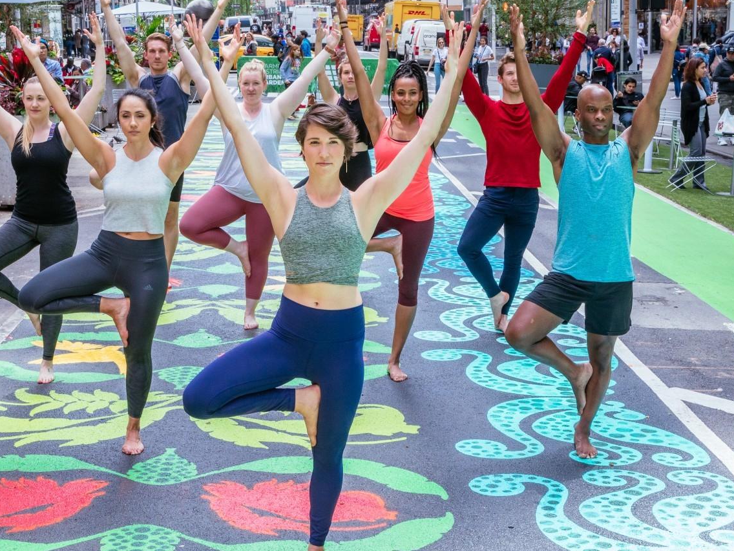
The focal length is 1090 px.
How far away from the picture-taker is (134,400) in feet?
19.7

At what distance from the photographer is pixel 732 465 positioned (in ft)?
19.9

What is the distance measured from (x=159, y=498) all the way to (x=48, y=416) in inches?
61.3

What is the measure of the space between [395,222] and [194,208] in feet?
5.83

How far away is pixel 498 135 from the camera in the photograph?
7.98 metres

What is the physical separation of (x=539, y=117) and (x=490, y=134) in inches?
87.6

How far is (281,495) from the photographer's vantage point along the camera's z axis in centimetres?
556

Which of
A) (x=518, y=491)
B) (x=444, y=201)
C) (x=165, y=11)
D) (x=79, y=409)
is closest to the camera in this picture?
(x=518, y=491)

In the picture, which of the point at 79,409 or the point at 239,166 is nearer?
the point at 79,409

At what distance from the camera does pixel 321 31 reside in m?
7.74

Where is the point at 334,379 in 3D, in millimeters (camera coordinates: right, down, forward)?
(-133, 425, 4443)

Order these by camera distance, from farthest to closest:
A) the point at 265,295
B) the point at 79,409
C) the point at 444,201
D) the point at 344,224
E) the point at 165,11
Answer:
1. the point at 165,11
2. the point at 444,201
3. the point at 265,295
4. the point at 79,409
5. the point at 344,224

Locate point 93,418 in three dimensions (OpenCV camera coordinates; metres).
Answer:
(-1.69, 0.88, 6.69)

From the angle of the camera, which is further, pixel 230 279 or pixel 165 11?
pixel 165 11

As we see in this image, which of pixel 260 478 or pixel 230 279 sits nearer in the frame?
pixel 260 478

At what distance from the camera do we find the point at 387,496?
5564 mm

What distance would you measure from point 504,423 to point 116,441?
2340 mm

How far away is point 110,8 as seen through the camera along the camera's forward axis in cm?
704

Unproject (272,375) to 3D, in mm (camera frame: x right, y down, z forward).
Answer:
(-382, 405, 4424)

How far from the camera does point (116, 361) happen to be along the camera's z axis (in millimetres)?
7963

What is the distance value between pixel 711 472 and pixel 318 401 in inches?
102

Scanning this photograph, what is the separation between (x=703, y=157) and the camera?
1745 centimetres

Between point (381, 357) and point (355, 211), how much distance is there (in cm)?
372
